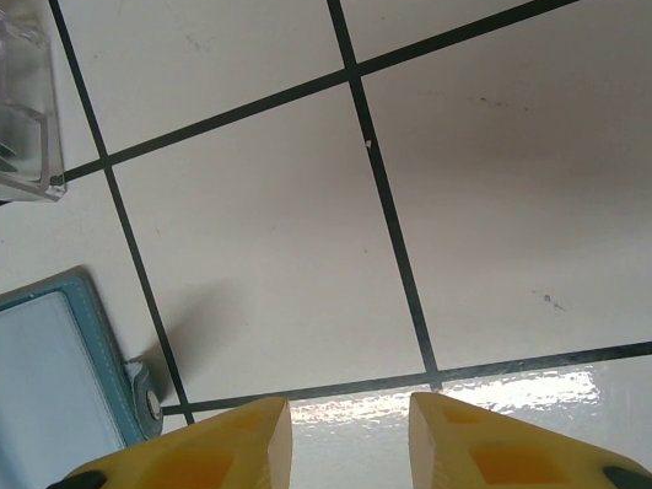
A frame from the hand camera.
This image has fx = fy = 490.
Which one is farther, camera-wise: the point at x=430, y=315 or the point at x=25, y=262?
1: the point at x=25, y=262
2: the point at x=430, y=315
-> 1: the point at x=25, y=262
Which one is farther, camera-wise: the point at x=608, y=227 or the point at x=192, y=84?
1: the point at x=192, y=84
2: the point at x=608, y=227
-> 1: the point at x=192, y=84
Tell me how far into the scene the point at x=434, y=344 sits, measured from the camera.
1: 90 millimeters
2: 271 millimeters
3: 156 millimeters
-> 3: 156 millimeters
Work out how far the point at x=468, y=382 is from the camera's viewpoint.
1: 89 millimeters
2: 155 millimeters
3: 30 millimeters
4: 52 millimeters
-> 2: 155 millimeters
What is the distance between the camera and the point at x=418, y=76?
1: 298 millimeters
2: 629 millimeters
3: 141 millimeters
4: 67 millimeters
-> 3: 141 millimeters
The point at x=192, y=84 is how far from the point at x=434, y=344?
1: 199 millimeters
2: 119 millimeters
-> 2: 119 millimeters
Roughly how far is the point at x=468, y=382 from the point at x=418, y=76 in the actual scene?
1: 49 millimeters
2: 96 millimeters
-> 2: 96 millimeters
